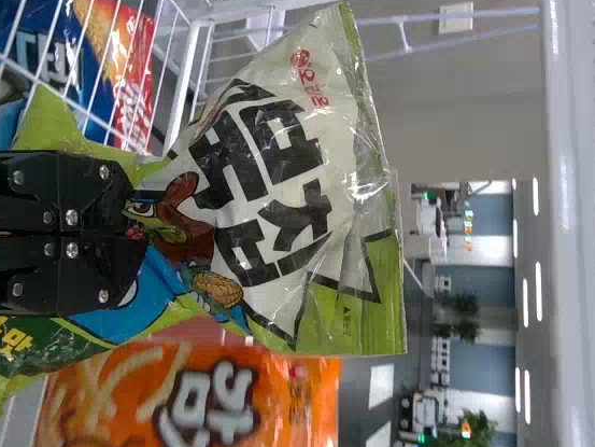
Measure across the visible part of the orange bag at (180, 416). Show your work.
Physical span ≈ 20.9 cm
Opposite edges: (40, 416), (336, 416)
Span in pixels = 336 - 40 = 296 px
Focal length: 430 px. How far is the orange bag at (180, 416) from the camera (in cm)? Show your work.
Distance = focal length · physical span / span in pixels = 430 · 20.9 / 296 = 30.4 cm
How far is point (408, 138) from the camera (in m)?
1.76
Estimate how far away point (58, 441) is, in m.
0.28
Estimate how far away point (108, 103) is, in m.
0.40
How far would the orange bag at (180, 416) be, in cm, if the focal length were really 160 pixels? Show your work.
Distance = focal length · physical span / span in pixels = 160 · 20.9 / 296 = 11.3 cm
